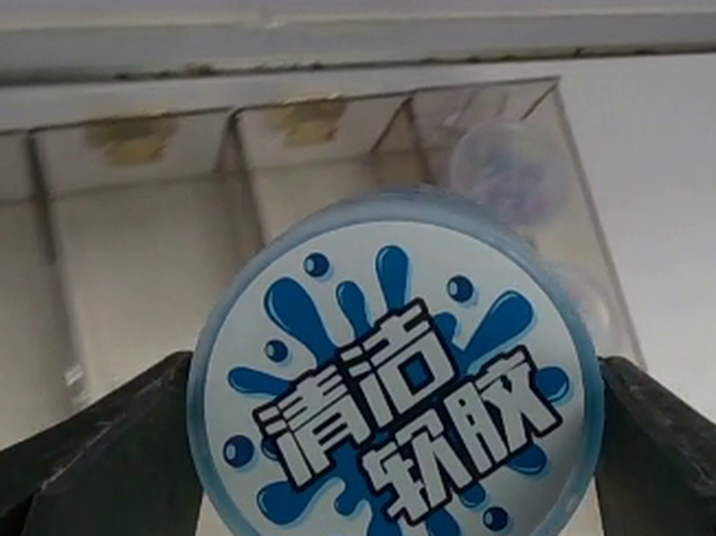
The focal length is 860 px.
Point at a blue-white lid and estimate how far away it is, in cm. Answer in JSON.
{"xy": [396, 392], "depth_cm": 12.7}
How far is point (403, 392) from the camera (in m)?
0.13
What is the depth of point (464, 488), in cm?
12.8
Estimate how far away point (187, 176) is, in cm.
39.9
